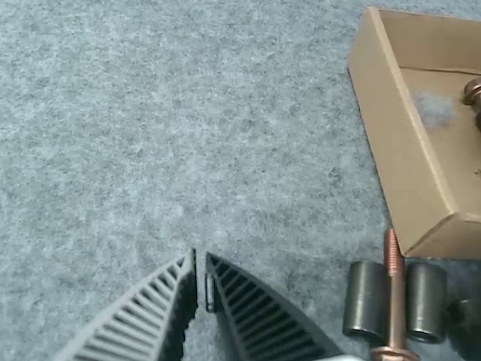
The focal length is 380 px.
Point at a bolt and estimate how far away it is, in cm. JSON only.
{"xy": [480, 89], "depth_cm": 23.4}
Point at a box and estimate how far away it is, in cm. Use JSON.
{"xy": [446, 186], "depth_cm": 15.2}
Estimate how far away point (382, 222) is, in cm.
19.5
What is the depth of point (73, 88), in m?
0.215
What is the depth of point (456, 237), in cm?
15.9
